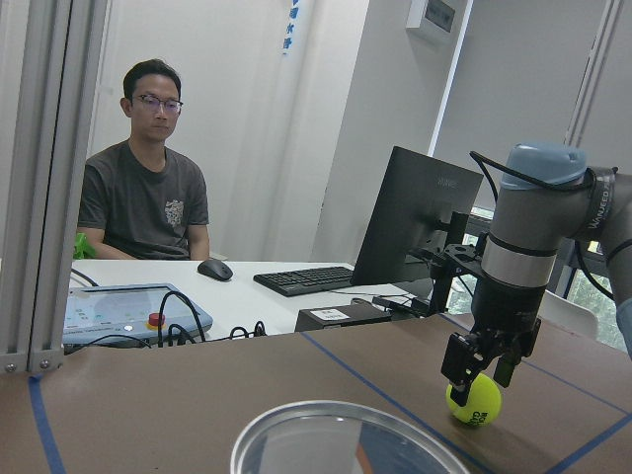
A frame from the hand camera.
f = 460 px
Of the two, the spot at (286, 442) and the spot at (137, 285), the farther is the spot at (137, 285).
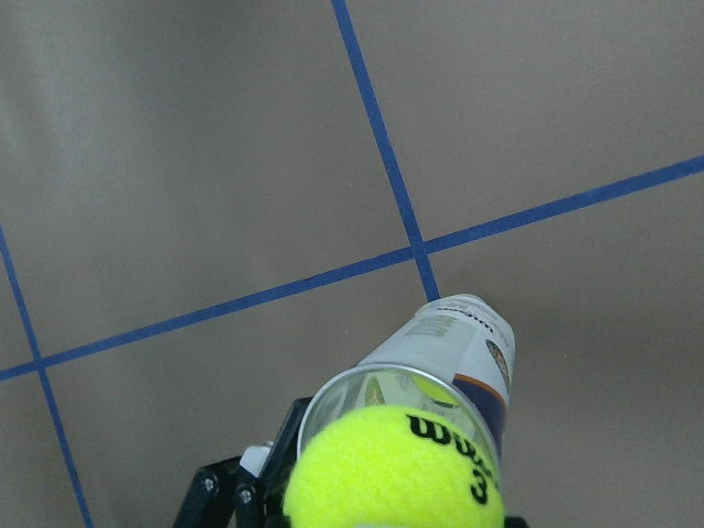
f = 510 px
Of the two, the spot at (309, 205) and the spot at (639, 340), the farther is the spot at (309, 205).
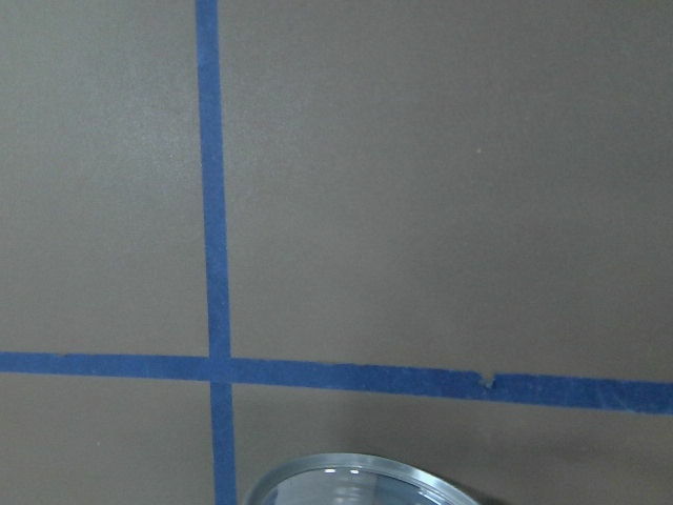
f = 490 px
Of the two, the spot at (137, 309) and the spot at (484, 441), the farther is the spot at (137, 309).
